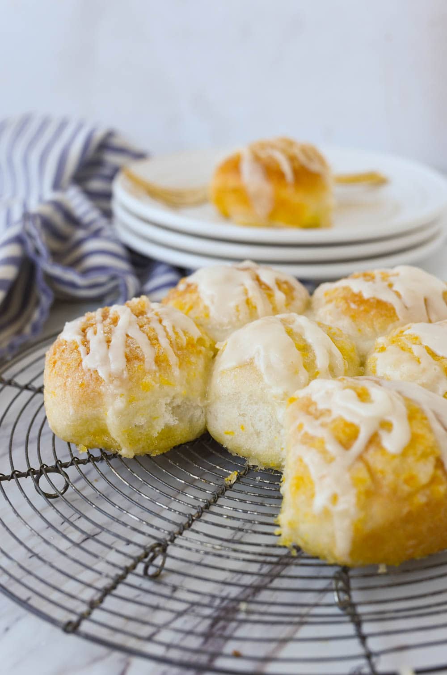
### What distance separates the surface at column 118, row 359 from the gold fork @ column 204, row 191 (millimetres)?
265 millimetres

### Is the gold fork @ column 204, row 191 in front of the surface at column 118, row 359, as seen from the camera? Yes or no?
no

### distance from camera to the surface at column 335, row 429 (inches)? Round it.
14 inches

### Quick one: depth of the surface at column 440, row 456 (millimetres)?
349 millimetres

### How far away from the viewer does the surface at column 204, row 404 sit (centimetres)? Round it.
41 centimetres

